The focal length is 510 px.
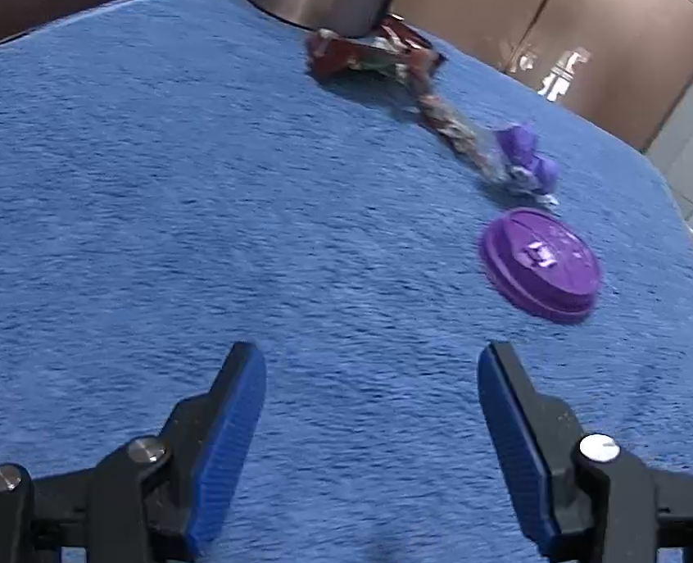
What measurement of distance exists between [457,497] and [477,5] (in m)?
1.252

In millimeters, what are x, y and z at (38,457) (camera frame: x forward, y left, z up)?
(136, 101, -61)

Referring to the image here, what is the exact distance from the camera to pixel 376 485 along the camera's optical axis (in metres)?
0.176

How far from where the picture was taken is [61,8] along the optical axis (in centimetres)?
36.0

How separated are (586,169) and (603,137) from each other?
0.140 meters

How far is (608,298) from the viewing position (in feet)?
1.002

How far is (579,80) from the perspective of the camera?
3.750 feet

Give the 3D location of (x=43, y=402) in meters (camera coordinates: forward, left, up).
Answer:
(0.149, 0.105, -0.045)

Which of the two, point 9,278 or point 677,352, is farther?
point 677,352

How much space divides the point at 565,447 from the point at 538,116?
0.495 metres

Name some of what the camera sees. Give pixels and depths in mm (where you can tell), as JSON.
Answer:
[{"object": "purple crumpled wrapper", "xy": [523, 156], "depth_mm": 319}, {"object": "red-silver wrapper", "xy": [368, 54], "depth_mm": 354}, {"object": "purple plastic lid", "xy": [541, 265], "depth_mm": 273}, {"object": "blue towel-covered table", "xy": [93, 202], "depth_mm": 213}, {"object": "twisted clear wrapper", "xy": [450, 115]}]

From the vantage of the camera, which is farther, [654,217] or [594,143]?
[594,143]

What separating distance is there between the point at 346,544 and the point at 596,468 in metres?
0.111

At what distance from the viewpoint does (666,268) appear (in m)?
0.369

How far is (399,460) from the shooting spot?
185 millimetres

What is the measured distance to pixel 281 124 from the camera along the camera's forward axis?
309 mm

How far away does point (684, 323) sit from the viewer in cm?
32.1

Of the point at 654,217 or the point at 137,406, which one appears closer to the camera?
the point at 137,406
